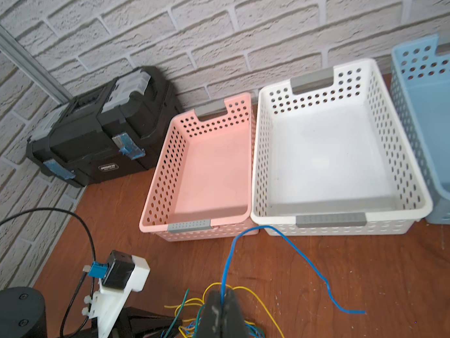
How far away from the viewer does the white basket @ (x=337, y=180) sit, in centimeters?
About 38.0 centimeters.
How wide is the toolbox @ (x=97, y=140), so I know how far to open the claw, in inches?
About 9.4 inches, judging by the image.
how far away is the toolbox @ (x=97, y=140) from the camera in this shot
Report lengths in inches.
20.3 inches, roughly.
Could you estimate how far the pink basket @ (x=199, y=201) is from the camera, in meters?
0.471 meters.
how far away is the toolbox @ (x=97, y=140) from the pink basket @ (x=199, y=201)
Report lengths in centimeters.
Estimated: 28.0 centimeters.
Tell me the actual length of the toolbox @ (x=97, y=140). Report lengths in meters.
Best guess, 0.411 meters.
